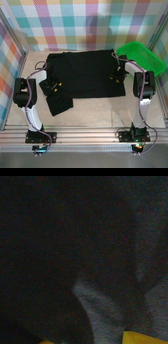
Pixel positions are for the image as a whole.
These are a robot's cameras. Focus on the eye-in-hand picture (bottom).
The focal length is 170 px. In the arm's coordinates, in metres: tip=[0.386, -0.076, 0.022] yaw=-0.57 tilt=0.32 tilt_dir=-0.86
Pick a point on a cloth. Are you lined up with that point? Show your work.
Cloth: at (98, 315)
Going straight down, the gripper lands at: (87, 335)
Offset right in the image ≈ 0.006 m
Offset up in the image ≈ 0.015 m
Image right, in the arm's axes = (cos(yaw), sin(yaw)) = (cos(-0.57), sin(-0.57)) = (0.842, -0.540)
Image up, in the arm's axes = (-sin(yaw), cos(yaw)) = (0.540, 0.842)
Move = offset right × image right + offset up × image up = 0.006 × (0.842, -0.540) + 0.015 × (0.540, 0.842) = (0.013, 0.009) m
Goal = tip + move = (0.386, -0.076) + (0.013, 0.009) = (0.399, -0.067) m
Distance to move = √(0.013² + 0.009²) = 0.016 m
Lined up (within 0.02 m)? 0.016 < 0.02, so yes
